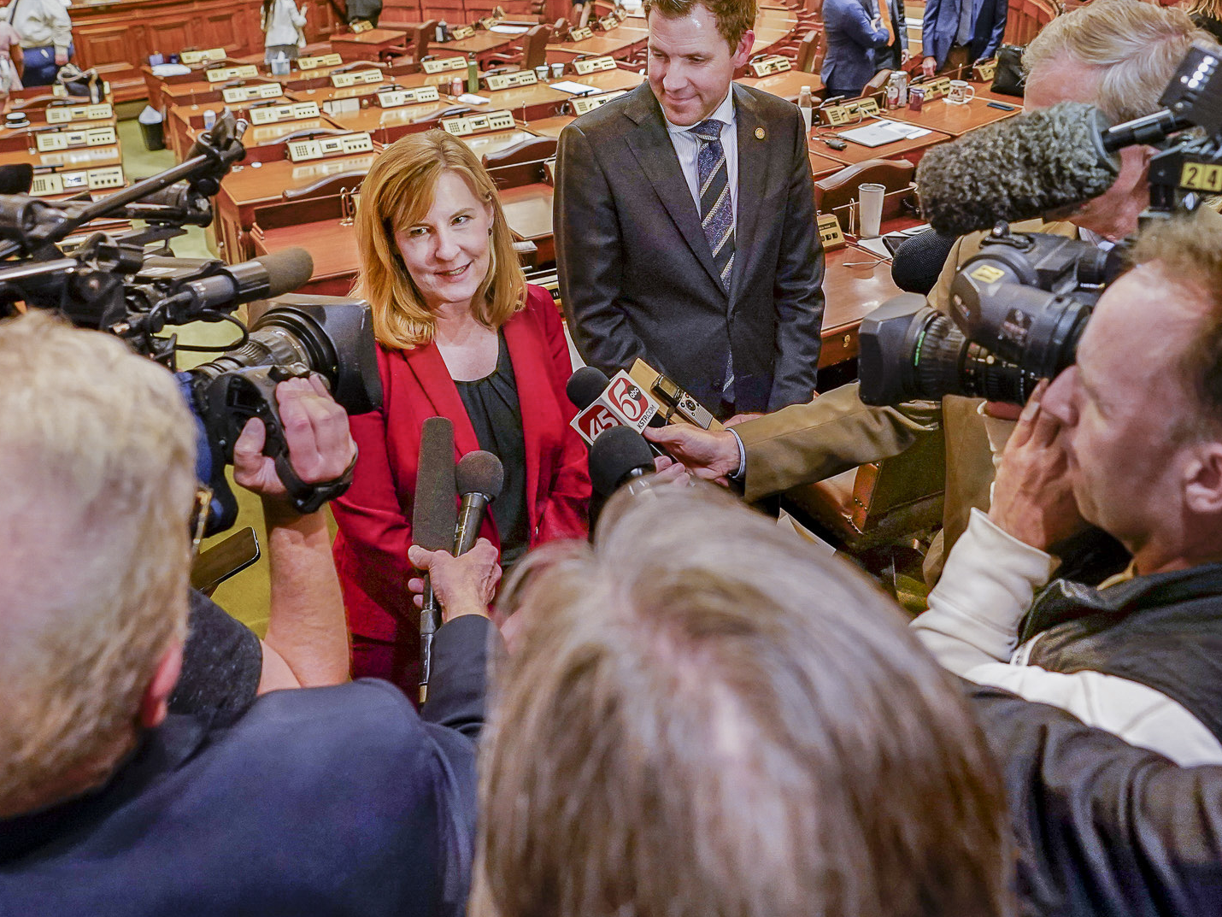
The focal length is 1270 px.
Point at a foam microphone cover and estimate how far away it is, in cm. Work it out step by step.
Position in the image: (1015, 170)
Edges: (920, 196), (1101, 143)
Size in pixels = √((1101 - 920)² + (196 - 143)²) = 189 px
Real size ≈ 18.0 cm
Depth = focal length × real size / size in pixels = 1270 × 18.0 / 189 = 121.0 cm
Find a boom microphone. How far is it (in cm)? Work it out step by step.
Position in the image: (434, 516)
Edges: (423, 685), (437, 416)
Size in pixels = √((437 - 423)² + (685 - 416)²) = 269 px
Real size ≈ 28.0 cm
Depth = focal length × real size / size in pixels = 1270 × 28.0 / 269 = 132.2 cm
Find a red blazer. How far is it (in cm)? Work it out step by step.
Position in the image: (396, 462)
Edges: (346, 606), (565, 337)
Size in pixels = √((565 - 346)² + (606 - 337)²) = 347 px
Real size ≈ 48.9 cm
Depth = focal length × real size / size in pixels = 1270 × 48.9 / 347 = 179.0 cm
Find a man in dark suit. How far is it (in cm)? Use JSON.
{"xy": [696, 209], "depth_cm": 213.5}
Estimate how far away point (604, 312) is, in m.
2.157
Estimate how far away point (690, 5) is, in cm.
204.7
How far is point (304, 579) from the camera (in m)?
1.281
